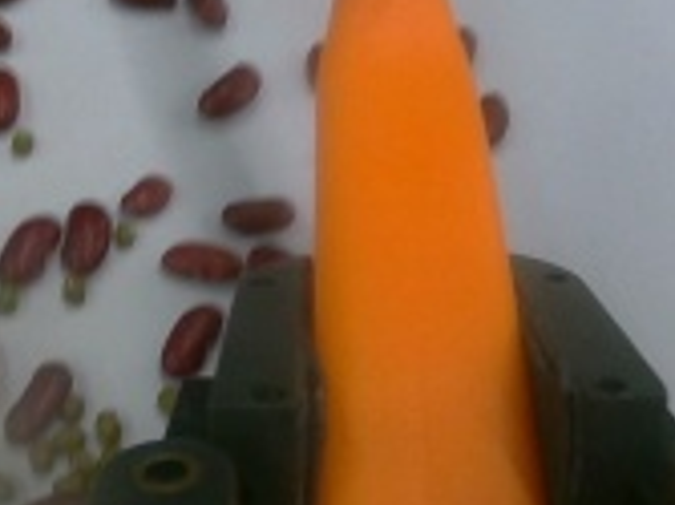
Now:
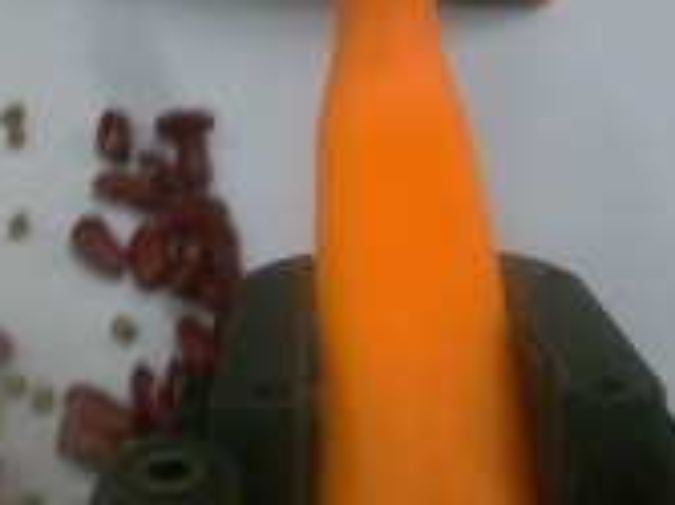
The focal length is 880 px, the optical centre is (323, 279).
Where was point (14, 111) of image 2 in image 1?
out of view
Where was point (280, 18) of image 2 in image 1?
out of view
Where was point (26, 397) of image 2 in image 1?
out of view
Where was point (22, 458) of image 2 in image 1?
out of view
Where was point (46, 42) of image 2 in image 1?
out of view
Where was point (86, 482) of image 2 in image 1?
out of view
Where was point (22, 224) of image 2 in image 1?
out of view
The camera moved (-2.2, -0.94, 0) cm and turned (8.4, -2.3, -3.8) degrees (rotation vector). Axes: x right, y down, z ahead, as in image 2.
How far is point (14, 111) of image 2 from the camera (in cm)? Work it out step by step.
Match in image 1: out of view, so can't triangulate
Depth ≈ 20.9 cm
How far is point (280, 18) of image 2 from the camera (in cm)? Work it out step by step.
Match in image 1: out of view, so can't triangulate
Depth ≈ 25.3 cm
